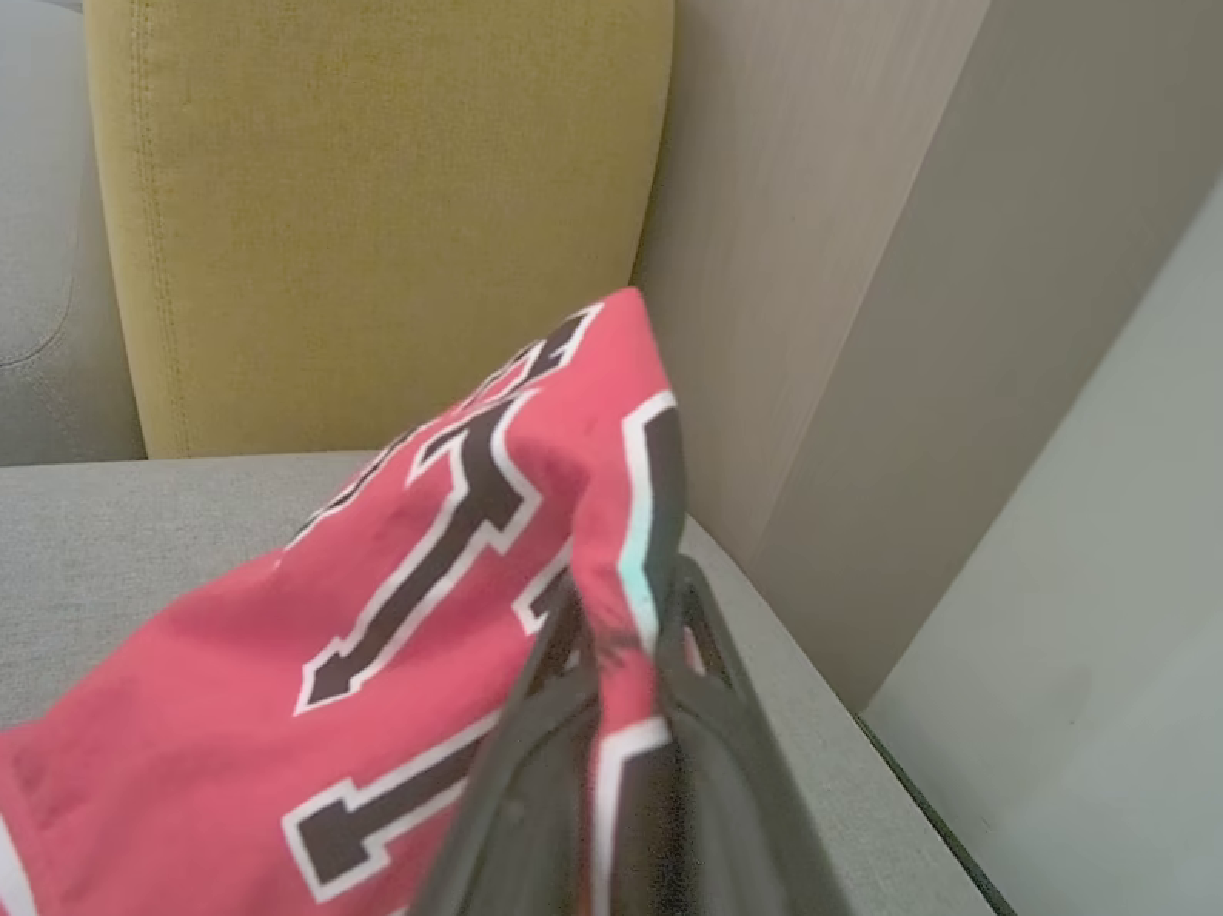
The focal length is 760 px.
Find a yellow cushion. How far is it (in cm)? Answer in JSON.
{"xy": [379, 71], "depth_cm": 36.5}
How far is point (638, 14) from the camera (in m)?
0.410
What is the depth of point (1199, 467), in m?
0.432
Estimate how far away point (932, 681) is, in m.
0.619
